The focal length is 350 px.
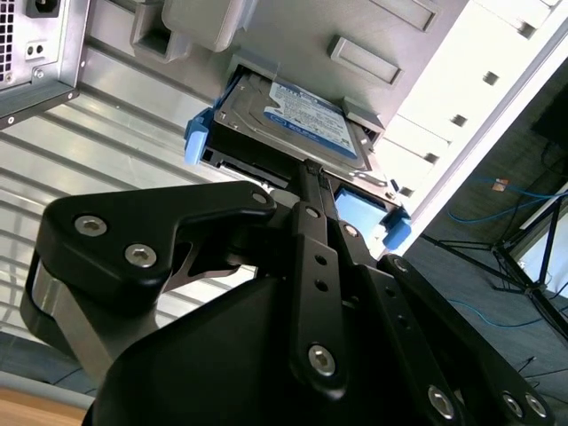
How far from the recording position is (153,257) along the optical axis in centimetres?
7.3

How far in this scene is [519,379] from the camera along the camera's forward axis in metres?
0.084

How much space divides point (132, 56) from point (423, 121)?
10.03 inches

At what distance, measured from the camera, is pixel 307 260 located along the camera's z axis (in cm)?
9.0

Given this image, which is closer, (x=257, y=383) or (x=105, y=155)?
(x=257, y=383)

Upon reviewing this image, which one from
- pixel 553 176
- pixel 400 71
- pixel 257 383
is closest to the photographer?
pixel 257 383

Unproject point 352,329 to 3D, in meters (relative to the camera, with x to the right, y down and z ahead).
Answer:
(0.017, 0.029, 0.085)

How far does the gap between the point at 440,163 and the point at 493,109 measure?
0.202 feet

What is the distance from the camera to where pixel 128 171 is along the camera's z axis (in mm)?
343

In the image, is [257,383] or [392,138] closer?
[257,383]

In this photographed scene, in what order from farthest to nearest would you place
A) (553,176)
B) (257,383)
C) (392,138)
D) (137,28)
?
1. (553,176)
2. (392,138)
3. (137,28)
4. (257,383)

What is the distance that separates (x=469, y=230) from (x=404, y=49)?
124.7 cm

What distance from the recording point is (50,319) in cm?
8.1

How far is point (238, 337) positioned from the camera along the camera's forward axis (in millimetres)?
69

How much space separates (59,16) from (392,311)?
30.9 centimetres

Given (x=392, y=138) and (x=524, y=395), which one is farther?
(x=392, y=138)

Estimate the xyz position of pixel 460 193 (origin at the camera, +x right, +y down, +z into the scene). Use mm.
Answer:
(640, -66, 1263)

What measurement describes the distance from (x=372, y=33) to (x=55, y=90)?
252mm

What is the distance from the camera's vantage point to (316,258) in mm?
94

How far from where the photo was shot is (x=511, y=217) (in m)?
1.296

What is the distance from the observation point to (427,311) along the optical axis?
100 mm

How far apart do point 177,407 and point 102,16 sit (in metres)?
0.313

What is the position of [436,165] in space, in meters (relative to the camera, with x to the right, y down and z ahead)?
(0.145, -0.043, 0.331)
